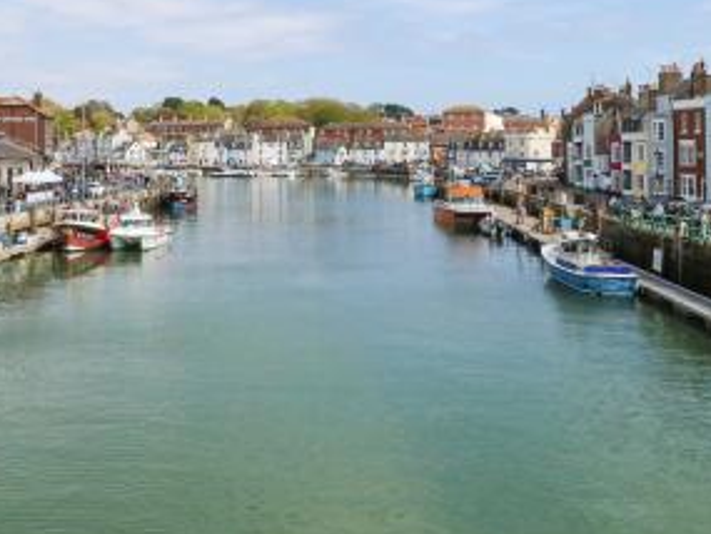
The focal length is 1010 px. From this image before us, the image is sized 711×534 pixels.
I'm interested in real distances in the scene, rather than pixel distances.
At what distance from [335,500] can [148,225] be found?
187ft

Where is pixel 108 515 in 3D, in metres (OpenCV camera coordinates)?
(-5.49, 5.39, 22.54)

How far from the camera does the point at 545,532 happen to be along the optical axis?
22756 millimetres

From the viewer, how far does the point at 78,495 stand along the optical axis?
23622 millimetres

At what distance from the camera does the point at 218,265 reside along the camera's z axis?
7095 centimetres

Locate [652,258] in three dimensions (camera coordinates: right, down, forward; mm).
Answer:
(16650, -785, 61220)

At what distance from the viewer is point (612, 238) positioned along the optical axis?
70.5 m

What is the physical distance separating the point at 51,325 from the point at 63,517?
24.4 metres

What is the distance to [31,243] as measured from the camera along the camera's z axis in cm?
7425

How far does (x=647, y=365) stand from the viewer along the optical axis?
3973 centimetres

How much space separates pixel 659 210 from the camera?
71176mm

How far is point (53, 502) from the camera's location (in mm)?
23047

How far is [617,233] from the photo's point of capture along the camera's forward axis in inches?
2730

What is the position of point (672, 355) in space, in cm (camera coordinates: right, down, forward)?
(1188, 317, 4158)
